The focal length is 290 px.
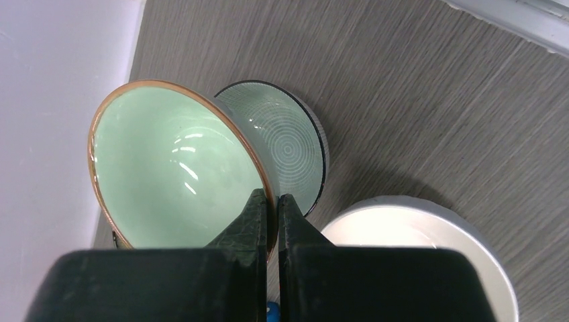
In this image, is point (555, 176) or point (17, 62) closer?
point (555, 176)

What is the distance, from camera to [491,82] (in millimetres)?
182

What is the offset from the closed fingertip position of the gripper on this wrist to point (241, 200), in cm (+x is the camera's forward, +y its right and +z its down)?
(2.0, -2.0, 0.3)

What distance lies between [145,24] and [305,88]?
207 millimetres

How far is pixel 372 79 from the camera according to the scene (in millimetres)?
216

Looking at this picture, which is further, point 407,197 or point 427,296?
point 407,197

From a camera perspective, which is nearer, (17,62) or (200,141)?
(200,141)

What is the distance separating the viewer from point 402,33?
0.200 metres

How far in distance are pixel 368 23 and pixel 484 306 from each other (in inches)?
8.57

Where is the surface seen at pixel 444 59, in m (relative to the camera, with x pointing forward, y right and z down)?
(0.191, 0.109, -0.070)

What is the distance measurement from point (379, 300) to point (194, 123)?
0.150 meters

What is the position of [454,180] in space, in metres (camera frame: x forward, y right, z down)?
(0.203, 0.122, 0.011)

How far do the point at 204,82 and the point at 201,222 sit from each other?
0.168 metres

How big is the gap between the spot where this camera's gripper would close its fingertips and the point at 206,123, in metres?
0.058

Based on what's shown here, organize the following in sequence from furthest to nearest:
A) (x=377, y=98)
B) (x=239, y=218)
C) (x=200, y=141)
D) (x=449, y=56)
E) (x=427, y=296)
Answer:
(x=377, y=98) → (x=449, y=56) → (x=200, y=141) → (x=239, y=218) → (x=427, y=296)

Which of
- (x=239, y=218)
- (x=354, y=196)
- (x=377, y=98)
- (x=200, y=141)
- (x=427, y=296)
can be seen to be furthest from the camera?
(x=354, y=196)

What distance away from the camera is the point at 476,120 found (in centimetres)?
19.0

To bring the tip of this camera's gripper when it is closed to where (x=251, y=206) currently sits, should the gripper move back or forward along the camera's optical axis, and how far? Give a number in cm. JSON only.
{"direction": "back", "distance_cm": 3.1}

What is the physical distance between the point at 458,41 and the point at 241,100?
148 mm

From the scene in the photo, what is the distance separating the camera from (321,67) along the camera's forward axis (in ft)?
0.764

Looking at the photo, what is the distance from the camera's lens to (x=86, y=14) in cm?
29.1

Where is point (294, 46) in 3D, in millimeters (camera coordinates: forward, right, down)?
(240, 11, -98)

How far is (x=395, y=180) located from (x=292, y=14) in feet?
0.514

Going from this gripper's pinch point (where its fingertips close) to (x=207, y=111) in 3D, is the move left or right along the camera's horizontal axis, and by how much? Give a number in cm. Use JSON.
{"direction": "left", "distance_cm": 3.6}

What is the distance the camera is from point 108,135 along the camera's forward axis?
0.156 meters

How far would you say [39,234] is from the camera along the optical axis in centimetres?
41.5

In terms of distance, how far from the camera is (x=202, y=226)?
0.179 meters
